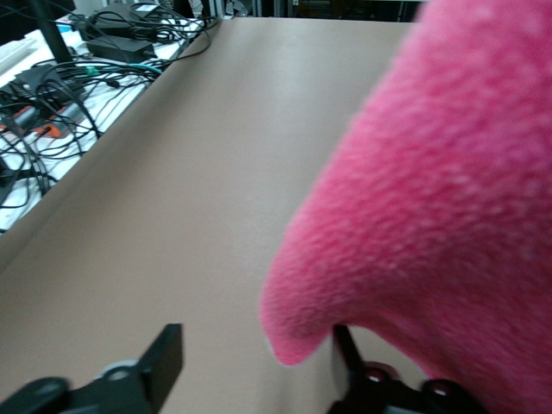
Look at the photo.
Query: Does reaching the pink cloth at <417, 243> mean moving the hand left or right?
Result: Right.
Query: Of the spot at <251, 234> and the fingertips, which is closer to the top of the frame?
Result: The spot at <251, 234>.
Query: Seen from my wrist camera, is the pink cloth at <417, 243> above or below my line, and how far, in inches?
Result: Up by 2.4 in.
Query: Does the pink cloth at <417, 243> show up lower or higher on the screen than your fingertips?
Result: Higher.
